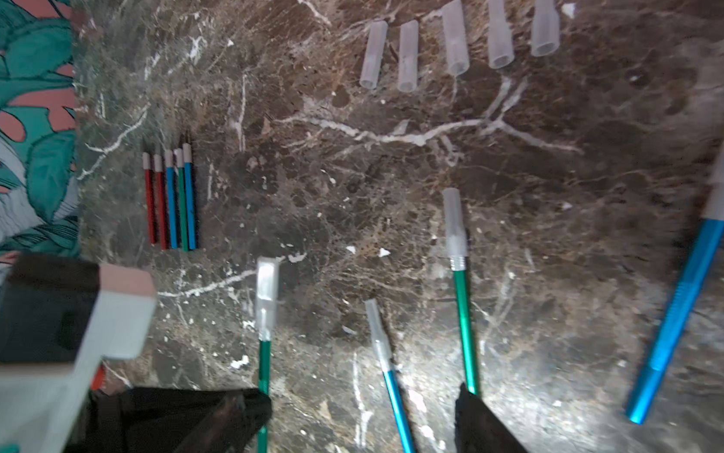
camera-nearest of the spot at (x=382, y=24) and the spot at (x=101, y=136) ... spot at (x=382, y=24)
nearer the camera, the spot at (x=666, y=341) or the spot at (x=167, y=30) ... spot at (x=666, y=341)
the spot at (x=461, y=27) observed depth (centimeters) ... 18.5
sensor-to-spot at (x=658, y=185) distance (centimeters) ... 14.8
